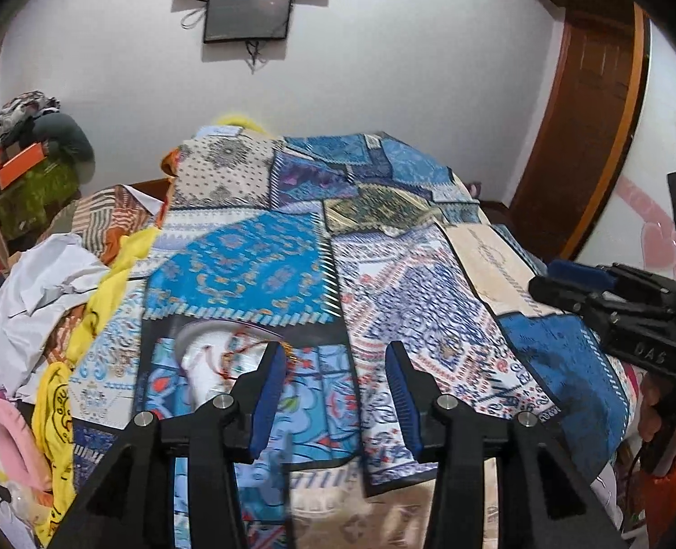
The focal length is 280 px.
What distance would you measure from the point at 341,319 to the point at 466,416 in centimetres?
22.5

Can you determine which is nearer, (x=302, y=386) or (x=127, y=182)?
(x=302, y=386)

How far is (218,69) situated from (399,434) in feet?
4.906

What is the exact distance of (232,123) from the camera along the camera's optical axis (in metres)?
1.193

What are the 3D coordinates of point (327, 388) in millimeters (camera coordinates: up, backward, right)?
(-99, -228, -9)

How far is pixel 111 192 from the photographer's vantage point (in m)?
0.685

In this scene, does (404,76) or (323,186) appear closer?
(323,186)

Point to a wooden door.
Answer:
[593,124]

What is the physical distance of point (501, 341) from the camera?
23.9cm

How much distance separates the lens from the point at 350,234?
39.0cm

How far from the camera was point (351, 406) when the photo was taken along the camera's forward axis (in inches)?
8.41

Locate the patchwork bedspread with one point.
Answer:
(426, 295)

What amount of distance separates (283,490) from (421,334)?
17.3 cm

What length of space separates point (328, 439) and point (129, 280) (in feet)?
1.197

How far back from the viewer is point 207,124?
1155mm

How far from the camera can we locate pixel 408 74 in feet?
3.966

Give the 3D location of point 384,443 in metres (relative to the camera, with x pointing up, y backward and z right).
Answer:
(-0.113, -0.160, 0.031)

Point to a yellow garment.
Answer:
(60,395)

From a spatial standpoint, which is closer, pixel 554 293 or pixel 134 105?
pixel 554 293

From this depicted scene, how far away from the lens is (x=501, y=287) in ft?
1.081
